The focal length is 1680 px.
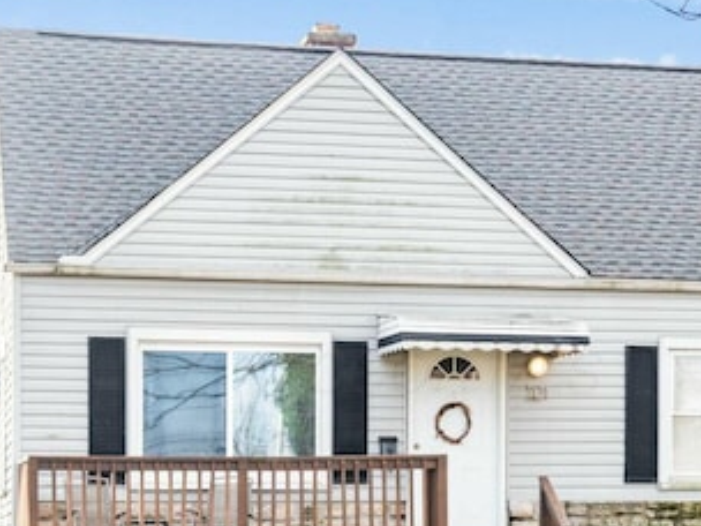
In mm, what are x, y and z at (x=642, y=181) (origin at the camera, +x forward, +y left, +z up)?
(18714, -3265, 920)

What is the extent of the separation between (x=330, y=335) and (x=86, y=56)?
503cm

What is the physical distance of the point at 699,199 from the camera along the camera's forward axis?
60.7 feet

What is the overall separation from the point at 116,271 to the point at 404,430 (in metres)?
3.20

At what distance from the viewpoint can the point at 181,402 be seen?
16.0 meters

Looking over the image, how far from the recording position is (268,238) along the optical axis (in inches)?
648

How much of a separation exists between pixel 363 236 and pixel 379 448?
2.11 meters

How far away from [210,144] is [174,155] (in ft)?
1.40

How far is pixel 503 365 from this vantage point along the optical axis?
1673cm

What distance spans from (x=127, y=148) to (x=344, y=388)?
3518mm

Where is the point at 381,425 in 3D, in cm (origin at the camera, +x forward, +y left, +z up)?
(1647, -30, -160)

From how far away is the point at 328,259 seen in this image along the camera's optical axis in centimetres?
1653

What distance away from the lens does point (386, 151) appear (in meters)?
16.8

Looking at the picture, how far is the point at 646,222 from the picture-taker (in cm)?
1798

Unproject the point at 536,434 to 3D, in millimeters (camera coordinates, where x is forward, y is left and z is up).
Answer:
(16808, -1874, -1733)

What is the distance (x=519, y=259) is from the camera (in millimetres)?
16886

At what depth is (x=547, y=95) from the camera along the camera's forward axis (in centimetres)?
2009

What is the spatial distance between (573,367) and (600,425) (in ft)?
2.16
